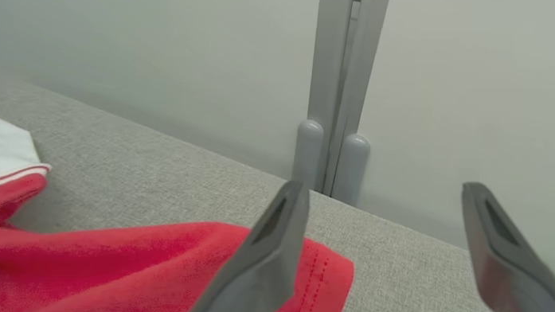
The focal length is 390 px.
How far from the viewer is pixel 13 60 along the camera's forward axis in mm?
782

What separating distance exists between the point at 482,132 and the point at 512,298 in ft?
1.482

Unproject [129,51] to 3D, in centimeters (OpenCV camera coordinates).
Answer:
(-21.5, -15.6, 64.7)

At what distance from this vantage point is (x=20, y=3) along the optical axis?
0.693 meters

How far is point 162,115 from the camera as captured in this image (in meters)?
0.697

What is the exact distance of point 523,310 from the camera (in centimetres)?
6.3

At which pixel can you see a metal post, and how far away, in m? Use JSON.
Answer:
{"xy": [340, 33], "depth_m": 0.480}

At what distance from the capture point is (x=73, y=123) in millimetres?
339

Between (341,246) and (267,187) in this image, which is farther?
(267,187)

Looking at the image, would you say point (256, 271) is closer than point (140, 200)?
Yes

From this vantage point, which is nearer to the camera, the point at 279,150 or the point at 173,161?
the point at 173,161

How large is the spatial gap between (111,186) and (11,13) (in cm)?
59.0

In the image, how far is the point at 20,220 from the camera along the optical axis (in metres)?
0.251

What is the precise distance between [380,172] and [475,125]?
0.531 ft

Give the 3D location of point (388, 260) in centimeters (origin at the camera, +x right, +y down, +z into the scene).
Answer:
(7.1, 6.8, 24.6)

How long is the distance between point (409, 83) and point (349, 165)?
169 mm

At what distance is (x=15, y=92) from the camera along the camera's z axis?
372 millimetres

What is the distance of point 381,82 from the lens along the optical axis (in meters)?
0.489
